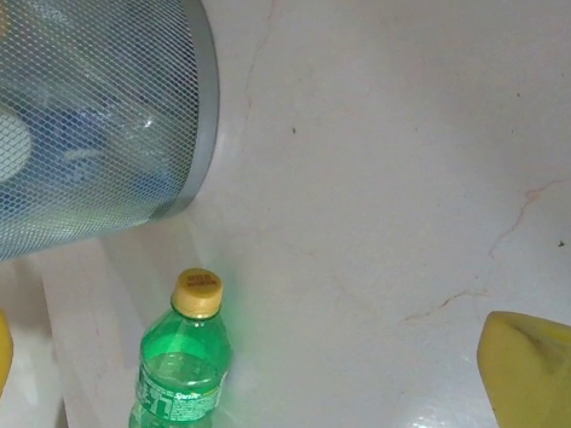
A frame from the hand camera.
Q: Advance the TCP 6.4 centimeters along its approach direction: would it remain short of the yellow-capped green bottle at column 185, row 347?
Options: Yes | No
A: Yes
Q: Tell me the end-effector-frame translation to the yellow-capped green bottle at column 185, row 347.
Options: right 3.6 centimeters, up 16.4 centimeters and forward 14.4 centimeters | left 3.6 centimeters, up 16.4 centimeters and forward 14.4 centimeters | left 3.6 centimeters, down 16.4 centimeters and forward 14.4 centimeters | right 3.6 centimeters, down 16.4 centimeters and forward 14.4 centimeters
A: left 3.6 centimeters, down 16.4 centimeters and forward 14.4 centimeters
